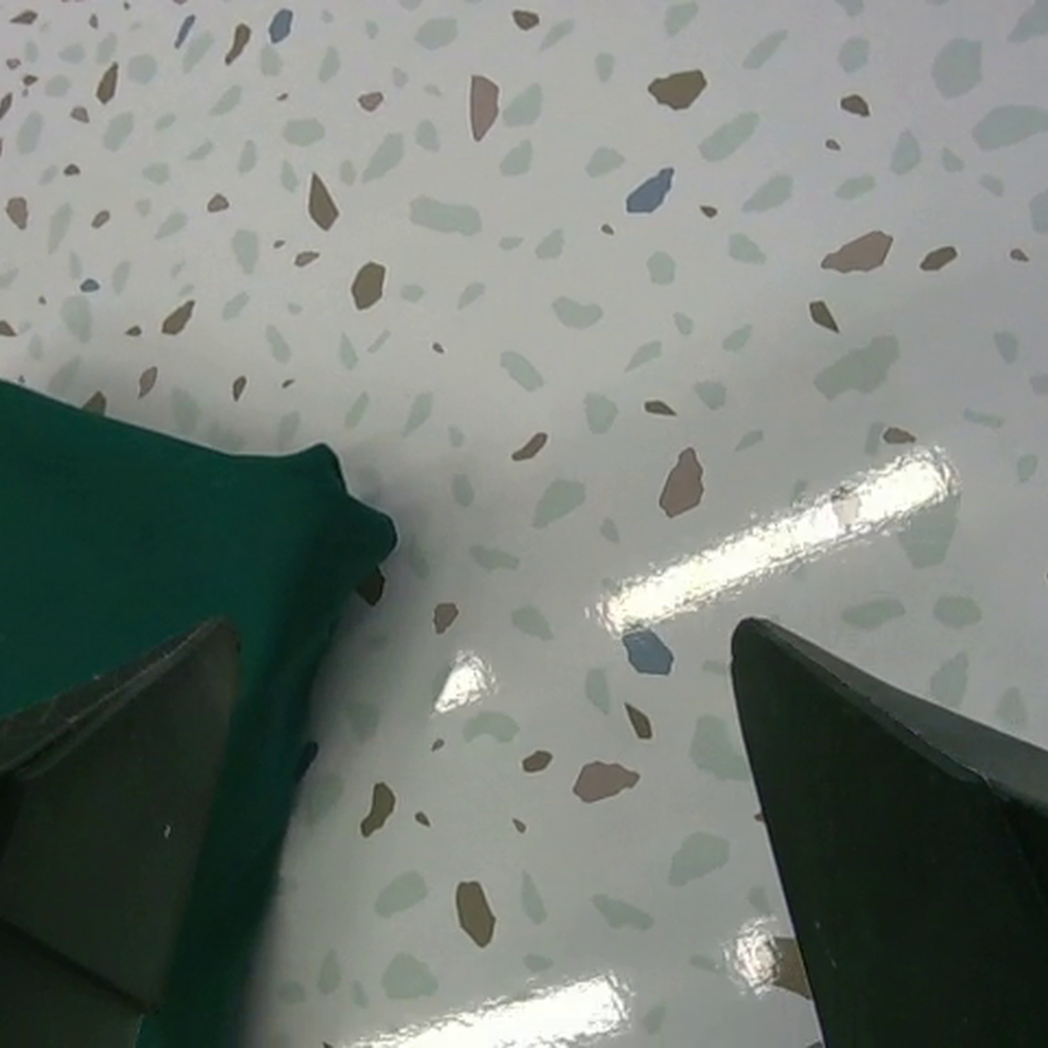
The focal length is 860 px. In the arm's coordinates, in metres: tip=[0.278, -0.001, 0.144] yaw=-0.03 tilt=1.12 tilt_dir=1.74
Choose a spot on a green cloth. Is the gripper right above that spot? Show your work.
Green cloth: pixel (49, 540)
Where the gripper would land: (647, 675)
Gap right in the image ~ -0.180 m
Gap up in the image ~ 0.044 m
Image right, in the arm's axes = (cos(yaw), sin(yaw)) = (cos(-0.03), sin(-0.03)) = (1.000, -0.030)
Image up, in the arm's axes = (-sin(yaw), cos(yaw)) = (0.030, 1.000)
Move = gap right * image right + gap up * image up = -0.180 * (1.000, -0.030) + 0.044 * (0.030, 1.000) = (-0.179, 0.049) m
Goal = tip + move = (0.278, -0.001) + (-0.179, 0.049) = (0.099, 0.048) m
Distance to move = sqrt((-0.179)**2 + 0.049**2) = 0.186 m
Lined up (within 0.02 m)? 0.186 >= 0.02, so no
